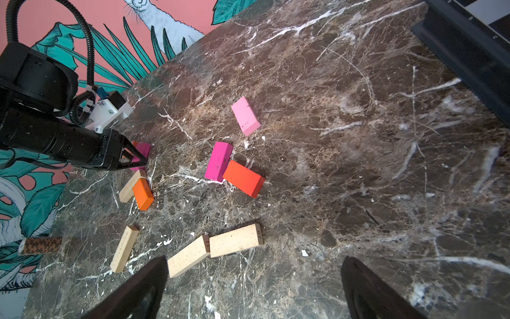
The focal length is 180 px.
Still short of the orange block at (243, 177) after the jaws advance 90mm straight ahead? yes
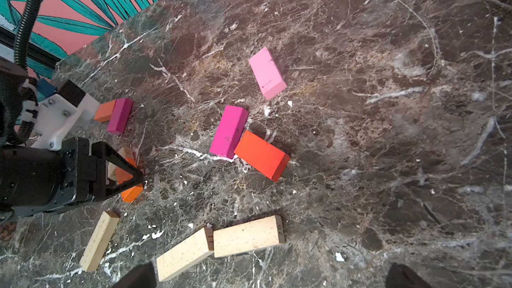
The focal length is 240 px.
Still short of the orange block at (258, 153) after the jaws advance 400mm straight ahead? no
